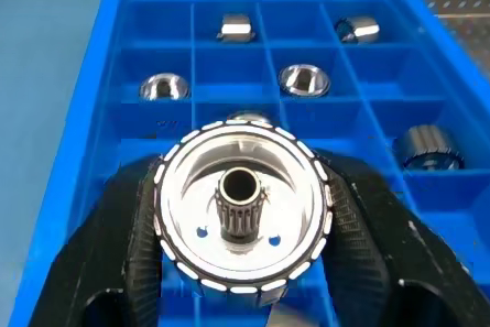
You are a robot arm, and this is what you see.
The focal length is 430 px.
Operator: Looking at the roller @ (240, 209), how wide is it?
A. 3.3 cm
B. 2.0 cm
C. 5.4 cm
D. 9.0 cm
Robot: A.
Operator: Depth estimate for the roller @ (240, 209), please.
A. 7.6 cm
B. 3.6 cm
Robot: A.
